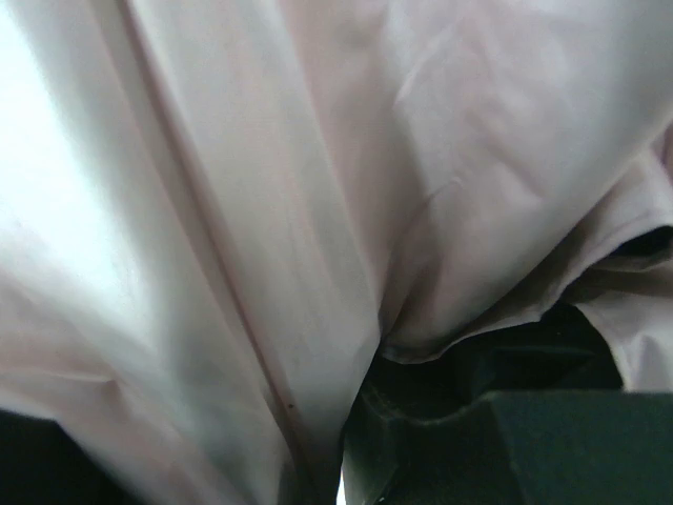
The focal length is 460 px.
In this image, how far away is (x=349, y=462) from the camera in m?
0.085

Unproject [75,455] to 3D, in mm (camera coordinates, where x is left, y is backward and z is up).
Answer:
(28, -47, -22)

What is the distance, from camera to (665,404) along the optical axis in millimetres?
36

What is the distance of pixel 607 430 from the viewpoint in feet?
0.114

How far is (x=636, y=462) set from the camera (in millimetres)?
33

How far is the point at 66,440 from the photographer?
0.044 metres

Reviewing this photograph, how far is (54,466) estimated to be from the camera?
4.4 cm

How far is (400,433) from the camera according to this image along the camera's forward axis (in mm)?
49

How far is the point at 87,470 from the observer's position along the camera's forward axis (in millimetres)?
51

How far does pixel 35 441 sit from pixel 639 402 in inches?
2.07

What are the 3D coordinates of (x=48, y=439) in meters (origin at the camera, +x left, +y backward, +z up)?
(0.028, -0.042, -0.019)

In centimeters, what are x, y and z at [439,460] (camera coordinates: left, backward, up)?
(-1.0, -4.5, -2.0)

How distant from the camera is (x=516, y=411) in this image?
0.115ft
